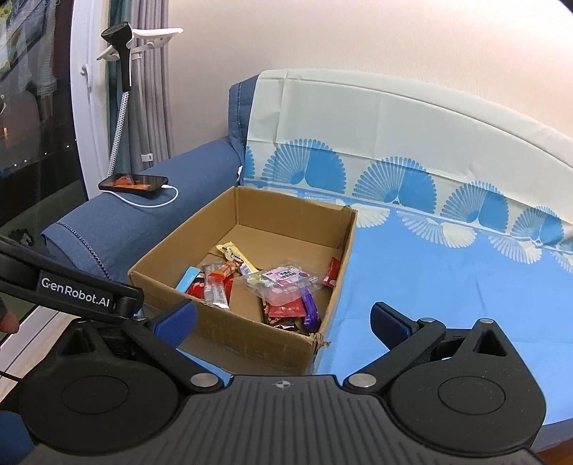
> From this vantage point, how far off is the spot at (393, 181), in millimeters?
750 millimeters.
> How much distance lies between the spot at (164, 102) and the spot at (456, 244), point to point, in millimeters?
1230 millimeters.
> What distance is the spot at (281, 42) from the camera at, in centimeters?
78.3 centimeters.
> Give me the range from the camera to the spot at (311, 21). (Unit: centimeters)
71.2 centimeters.
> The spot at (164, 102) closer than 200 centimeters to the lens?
Yes.
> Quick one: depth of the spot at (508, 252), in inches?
23.4 inches.
